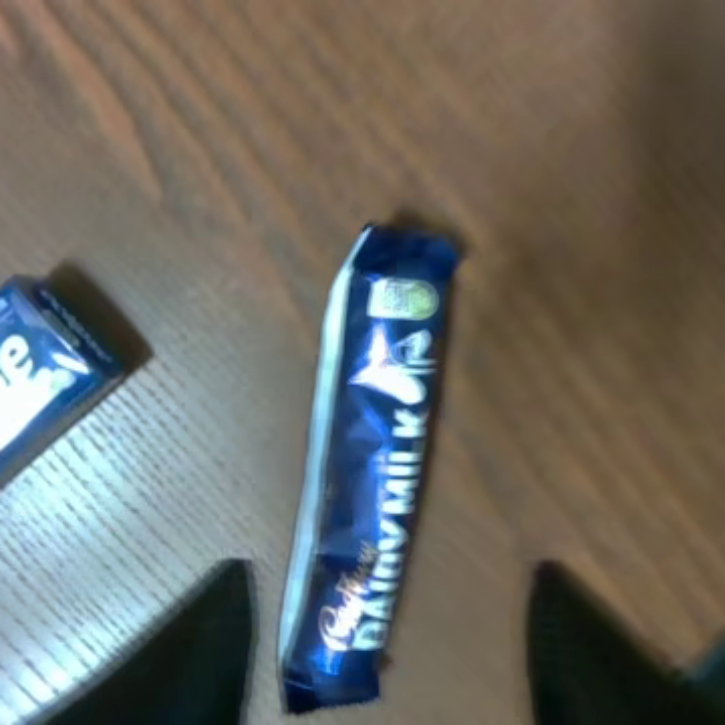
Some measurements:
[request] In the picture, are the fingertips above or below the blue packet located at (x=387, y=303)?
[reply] Below.
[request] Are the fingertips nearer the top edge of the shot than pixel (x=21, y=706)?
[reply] Yes.
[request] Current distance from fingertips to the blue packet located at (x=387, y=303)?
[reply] 4.1 in.
